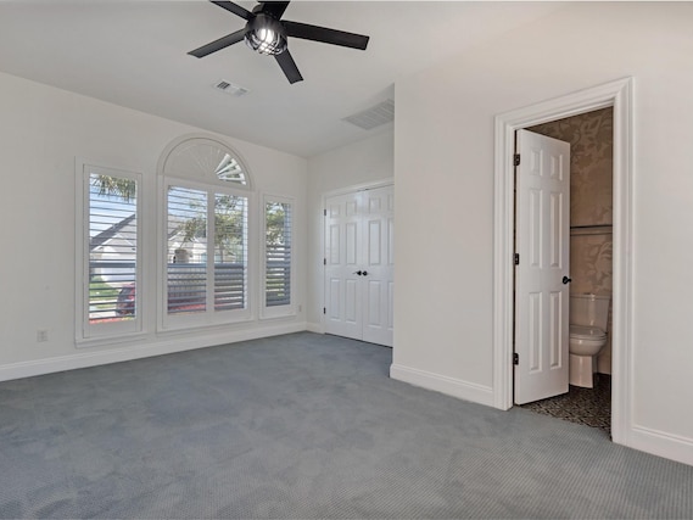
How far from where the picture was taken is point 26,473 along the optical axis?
1.78 m

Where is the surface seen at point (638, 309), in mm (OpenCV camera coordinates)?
(1613, 276, 2028)

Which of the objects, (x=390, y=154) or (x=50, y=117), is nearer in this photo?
(x=50, y=117)

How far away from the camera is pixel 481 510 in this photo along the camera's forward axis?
1516mm

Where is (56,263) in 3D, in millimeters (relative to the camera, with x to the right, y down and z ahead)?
(-2787, 35, 3524)

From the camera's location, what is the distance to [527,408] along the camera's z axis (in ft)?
8.60

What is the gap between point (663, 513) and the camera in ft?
4.94

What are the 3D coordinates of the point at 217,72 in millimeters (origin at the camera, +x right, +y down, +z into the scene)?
(-1119, -1624, 3178)

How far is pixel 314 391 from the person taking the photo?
2951 mm

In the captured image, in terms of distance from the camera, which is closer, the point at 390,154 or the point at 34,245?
the point at 34,245

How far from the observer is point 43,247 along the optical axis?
11.4ft

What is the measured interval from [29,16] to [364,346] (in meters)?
4.21

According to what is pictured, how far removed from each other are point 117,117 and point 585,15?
4.22 m

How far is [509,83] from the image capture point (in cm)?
260

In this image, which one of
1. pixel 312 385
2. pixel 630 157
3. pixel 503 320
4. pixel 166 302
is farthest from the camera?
pixel 166 302

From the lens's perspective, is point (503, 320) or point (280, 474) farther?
point (503, 320)

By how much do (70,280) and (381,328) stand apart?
134 inches

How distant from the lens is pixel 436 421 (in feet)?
7.80

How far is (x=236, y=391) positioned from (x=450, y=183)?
2390mm

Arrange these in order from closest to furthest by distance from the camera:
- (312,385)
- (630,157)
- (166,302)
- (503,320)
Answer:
1. (630,157)
2. (503,320)
3. (312,385)
4. (166,302)

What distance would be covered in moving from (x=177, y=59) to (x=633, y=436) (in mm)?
4056

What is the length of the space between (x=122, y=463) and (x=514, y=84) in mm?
3328

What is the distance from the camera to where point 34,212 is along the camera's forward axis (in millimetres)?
3417
